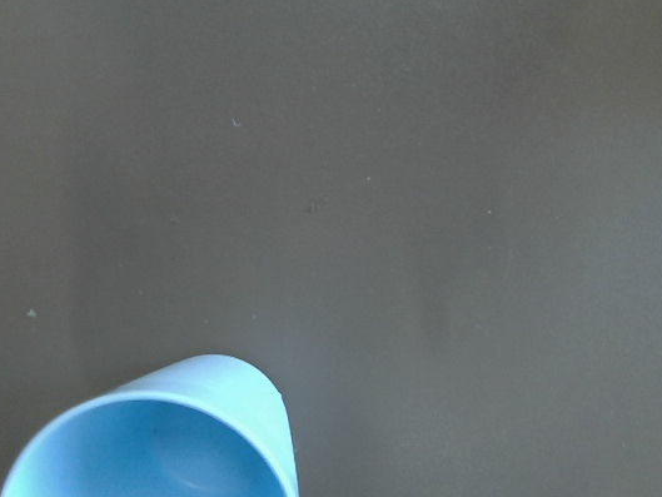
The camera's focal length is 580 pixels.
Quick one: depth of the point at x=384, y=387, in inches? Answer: Its depth is about 8.8 inches.
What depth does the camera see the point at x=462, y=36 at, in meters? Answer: Approximately 0.216 meters.
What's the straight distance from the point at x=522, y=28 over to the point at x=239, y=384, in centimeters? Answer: Somewhere around 16.5 centimeters.
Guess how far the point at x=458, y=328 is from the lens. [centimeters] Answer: About 22.3 centimeters from the camera.
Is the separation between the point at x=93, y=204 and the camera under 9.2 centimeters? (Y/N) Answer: N
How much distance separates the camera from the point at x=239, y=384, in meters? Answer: It's about 0.192 meters away.
